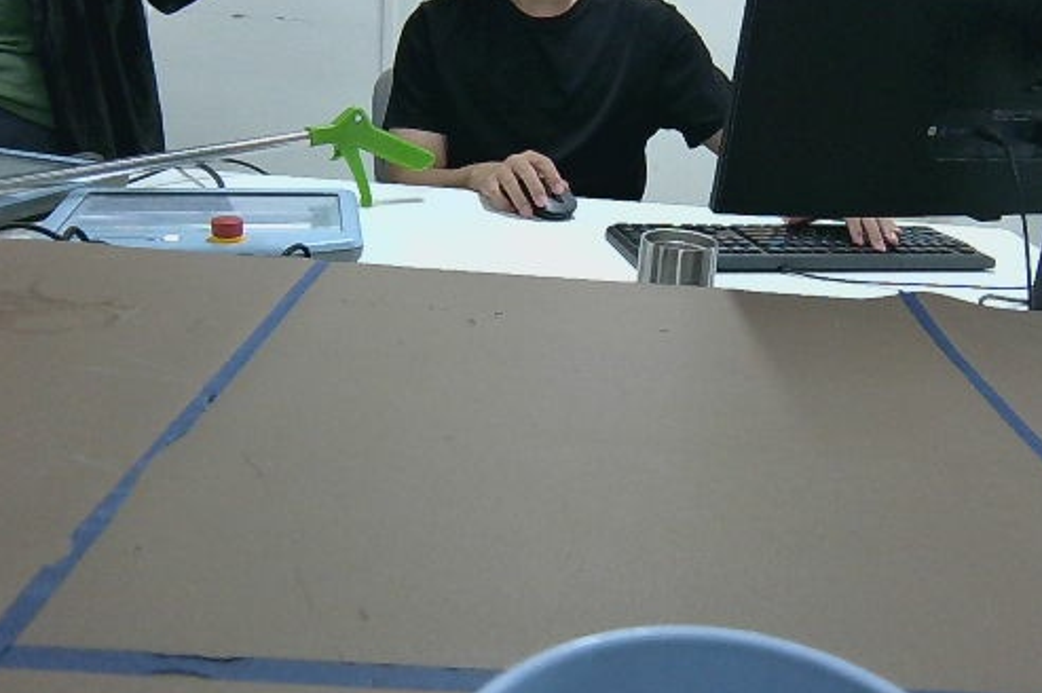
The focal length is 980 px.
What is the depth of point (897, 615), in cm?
33.8
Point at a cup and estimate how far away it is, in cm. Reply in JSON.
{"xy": [673, 254], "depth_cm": 70.6}
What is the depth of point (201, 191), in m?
1.081
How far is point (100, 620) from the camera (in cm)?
30.1
